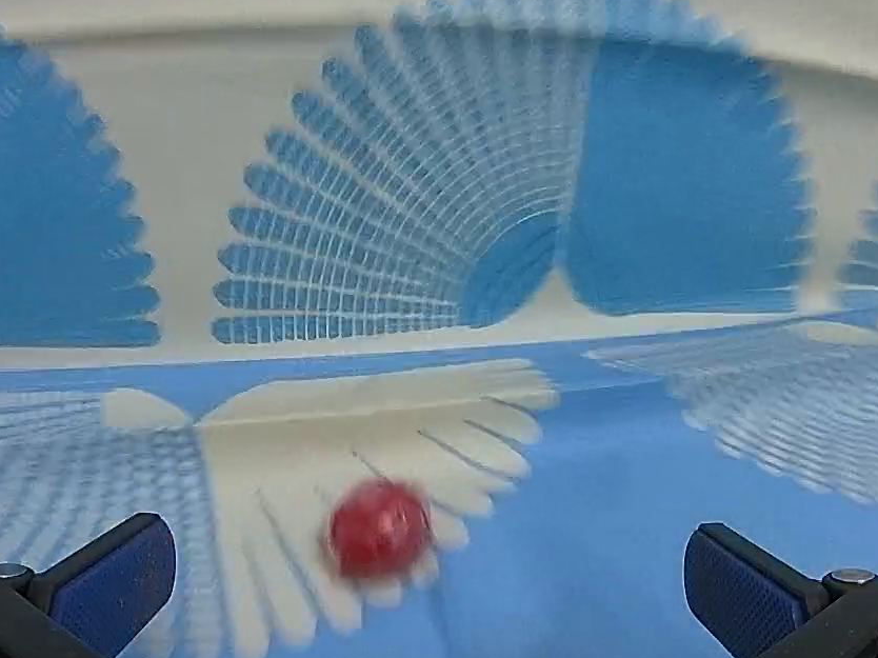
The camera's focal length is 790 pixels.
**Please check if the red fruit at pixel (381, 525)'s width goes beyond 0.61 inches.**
Yes.

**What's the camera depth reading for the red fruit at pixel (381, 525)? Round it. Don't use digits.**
Nine inches.

